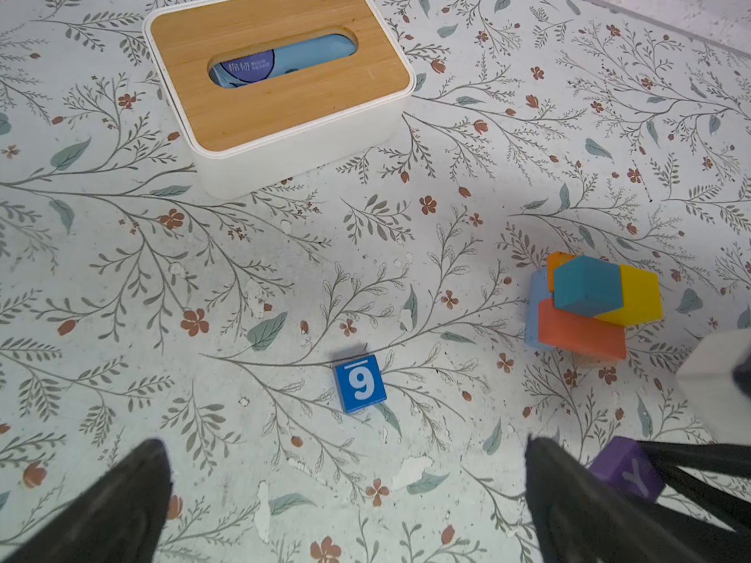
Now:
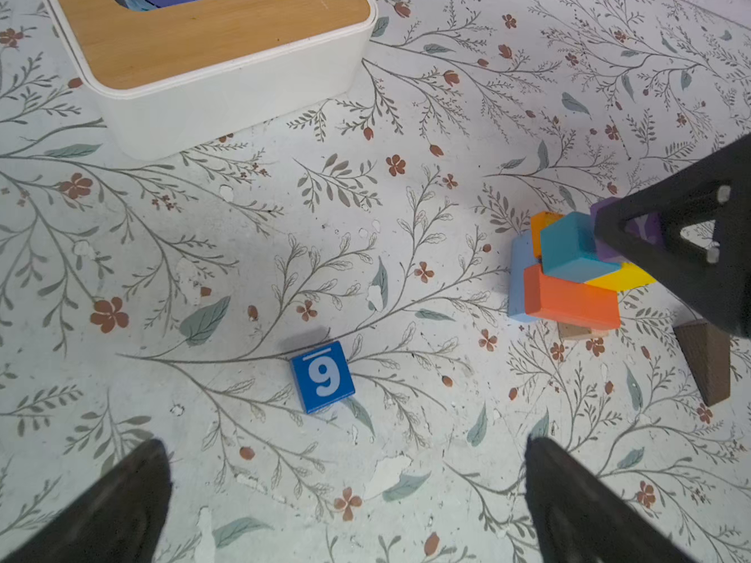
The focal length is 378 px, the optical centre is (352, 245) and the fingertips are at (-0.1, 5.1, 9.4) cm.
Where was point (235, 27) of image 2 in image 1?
[300, 98]
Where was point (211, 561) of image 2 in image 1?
[267, 525]
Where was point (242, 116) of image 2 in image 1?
[300, 164]
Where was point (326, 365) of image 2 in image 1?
[363, 374]
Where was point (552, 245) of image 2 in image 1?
[564, 282]
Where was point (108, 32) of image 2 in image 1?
[207, 106]
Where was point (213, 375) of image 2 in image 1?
[272, 376]
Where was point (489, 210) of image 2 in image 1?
[511, 246]
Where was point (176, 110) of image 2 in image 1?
[253, 163]
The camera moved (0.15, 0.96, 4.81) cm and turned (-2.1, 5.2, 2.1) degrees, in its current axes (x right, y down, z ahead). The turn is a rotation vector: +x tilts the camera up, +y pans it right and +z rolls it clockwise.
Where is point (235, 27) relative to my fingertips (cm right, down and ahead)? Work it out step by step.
In image 1: (300, 98)
Lens distortion: small
With the camera's turn undone = (300, 98) rotated by (2.1, -5.2, -2.1) degrees = (258, 82)
Parallax in y = 82 - 27 = 55 px
Pixels from centre = 82 - 245 = -163 px
Depth = (focal length * move down - pixels from centre * move ahead) / parallax = (378 * 0.96 - (-163) * 4.81) / 55 = (362.88 - (-784.03)) / 55 = 1146.91 / 55 = 20.9 cm
Right of the camera: about -6.4 cm
Down from the camera: about -11.3 cm
From the fingertips = (right, down, depth) - fingertips = (-6.4, -11.3, 20.9) - (-0.1, 5.1, 9.4) = (-6.3, -16.4, 11.5) cm
Between the fingers? no
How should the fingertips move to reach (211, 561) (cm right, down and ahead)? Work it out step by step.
In image 1: (267, 525)
Lens distortion: small
With the camera's turn undone = (267, 525) rotated by (2.1, -5.2, -2.1) degrees = (243, 514)
Parallax in y = 514 - 561 = -47 px
Pixels from centre = 514 - 245 = 269 px
Depth = (focal length * move down - pixels from centre * move ahead) / parallax = (378 * 0.96 - 269 * 4.81) / (-47) = (362.88 - 1293.89) / (-47) = -931.01 / (-47) = 19.8 cm
Right of the camera: about -7.3 cm
Down from the camera: about 15.6 cm
From the fingertips = (right, down, depth) - fingertips = (-7.3, 15.6, 19.8) - (-0.1, 5.1, 9.4) = (-7.2, 10.5, 10.4) cm
Between the fingers? no
